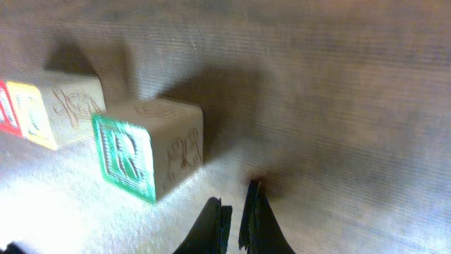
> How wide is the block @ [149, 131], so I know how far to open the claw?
Approx. 41mm
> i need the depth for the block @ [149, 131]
Approx. 74mm
